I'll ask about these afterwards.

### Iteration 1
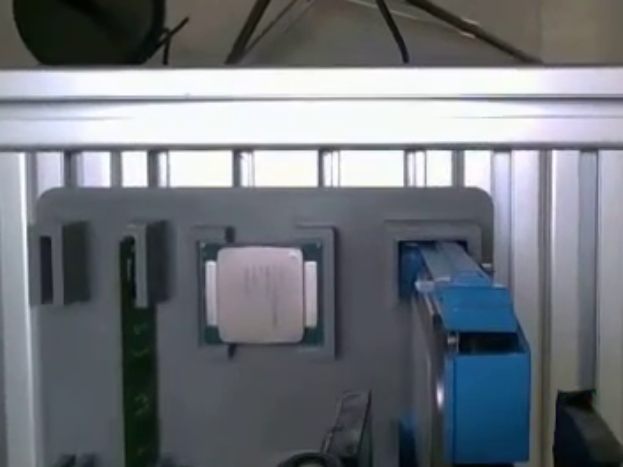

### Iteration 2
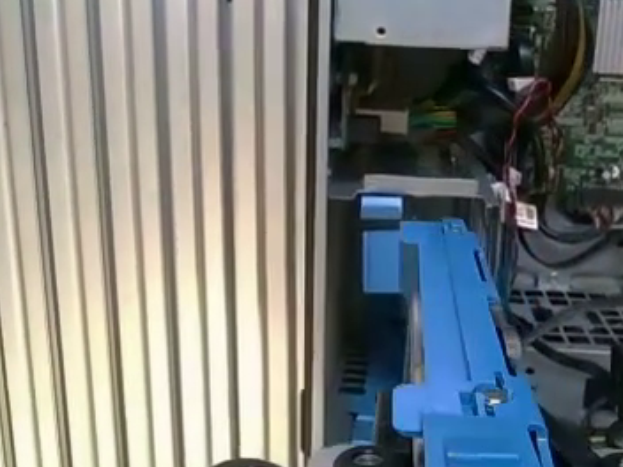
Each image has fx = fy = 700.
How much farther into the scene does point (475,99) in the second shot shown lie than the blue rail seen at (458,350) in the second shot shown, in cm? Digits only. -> 20
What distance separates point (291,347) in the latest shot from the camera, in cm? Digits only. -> 48
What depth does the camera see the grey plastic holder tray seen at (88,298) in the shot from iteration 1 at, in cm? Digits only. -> 33
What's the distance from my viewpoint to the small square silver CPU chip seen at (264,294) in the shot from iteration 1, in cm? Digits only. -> 31
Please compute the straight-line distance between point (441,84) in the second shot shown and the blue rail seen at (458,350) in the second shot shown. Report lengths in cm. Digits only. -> 23
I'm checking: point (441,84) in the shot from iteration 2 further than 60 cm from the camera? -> no
